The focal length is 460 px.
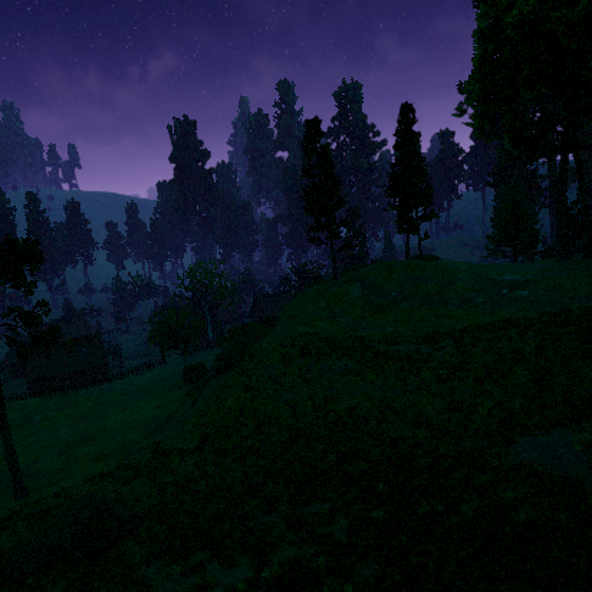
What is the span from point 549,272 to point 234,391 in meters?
31.6

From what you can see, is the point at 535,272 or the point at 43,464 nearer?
the point at 43,464

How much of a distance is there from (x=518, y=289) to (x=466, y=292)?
14.0 ft

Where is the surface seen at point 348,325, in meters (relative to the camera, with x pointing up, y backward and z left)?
(-2.84, -42.46, -4.80)

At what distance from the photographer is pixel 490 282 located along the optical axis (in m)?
44.4

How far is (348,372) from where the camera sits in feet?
105

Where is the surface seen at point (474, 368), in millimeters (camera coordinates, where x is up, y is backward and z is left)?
(-4181, -26154, -10083)

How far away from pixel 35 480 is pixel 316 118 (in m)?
42.7

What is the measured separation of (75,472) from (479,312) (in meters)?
36.3

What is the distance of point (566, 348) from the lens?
976 inches

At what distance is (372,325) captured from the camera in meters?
42.1

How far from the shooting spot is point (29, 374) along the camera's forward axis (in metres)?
74.0

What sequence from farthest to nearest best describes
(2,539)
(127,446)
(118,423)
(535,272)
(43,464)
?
(118,423), (535,272), (43,464), (127,446), (2,539)

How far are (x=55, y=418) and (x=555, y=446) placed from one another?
193 ft

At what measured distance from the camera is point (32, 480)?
1502 inches

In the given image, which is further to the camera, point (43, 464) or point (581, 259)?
point (581, 259)

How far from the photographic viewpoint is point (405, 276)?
47964 mm

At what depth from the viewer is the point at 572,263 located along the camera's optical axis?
46.8m

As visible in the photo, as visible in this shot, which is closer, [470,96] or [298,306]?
[470,96]

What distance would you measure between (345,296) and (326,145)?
15.5m

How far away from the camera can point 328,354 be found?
3475 cm

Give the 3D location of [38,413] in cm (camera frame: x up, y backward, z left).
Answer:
(-1561, -5854, 3419)

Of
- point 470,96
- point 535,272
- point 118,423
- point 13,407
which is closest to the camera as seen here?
point 470,96
